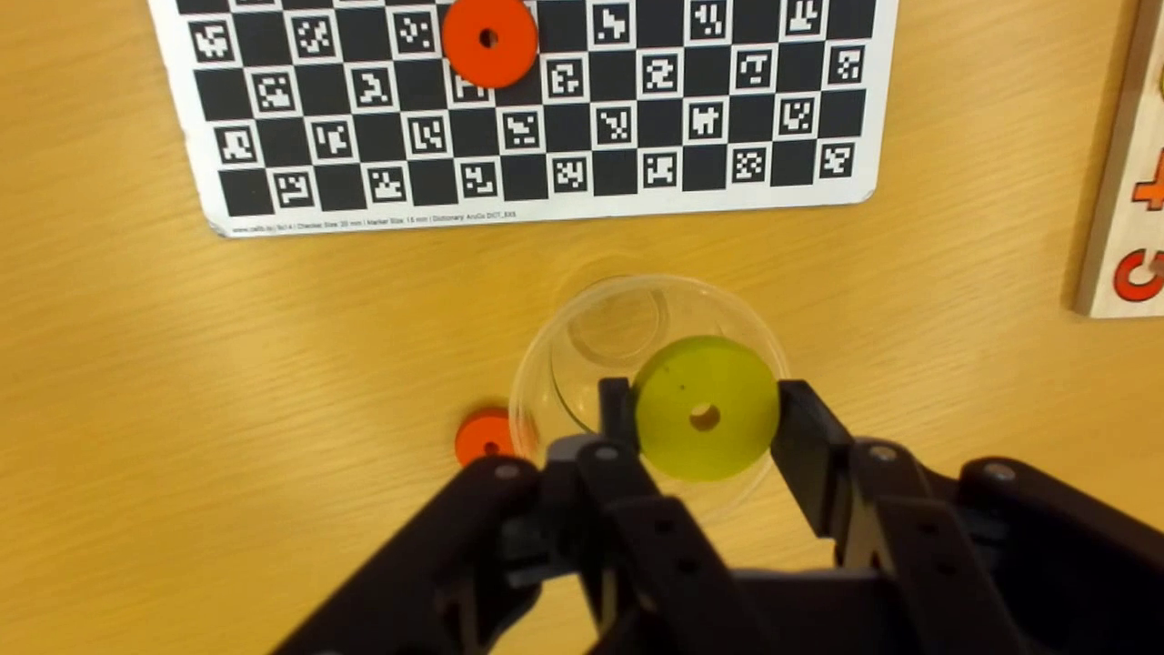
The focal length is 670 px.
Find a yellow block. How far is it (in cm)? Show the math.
Position in the image: (713, 381)
Edge pixels: (700, 336), (714, 480)
Apparent size = sqrt((714 - 700)^2 + (480 - 336)^2) = 145 px
Physical size ≈ 3.8 cm
Depth = focal length * physical size / apparent size = 670 * 3.8 / 145 = 17.6 cm
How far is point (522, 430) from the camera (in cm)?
32.4
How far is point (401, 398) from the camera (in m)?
0.331
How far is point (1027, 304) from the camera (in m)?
0.334
